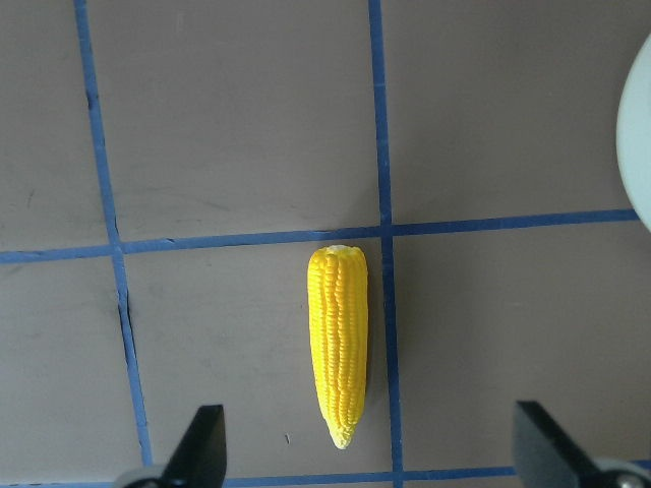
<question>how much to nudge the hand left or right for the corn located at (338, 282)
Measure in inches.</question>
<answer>0.2 inches to the left</answer>
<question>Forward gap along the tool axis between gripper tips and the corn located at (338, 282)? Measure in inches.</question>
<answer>about 8.3 inches</answer>
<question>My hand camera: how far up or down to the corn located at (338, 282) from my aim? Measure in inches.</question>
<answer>0.3 inches up</answer>
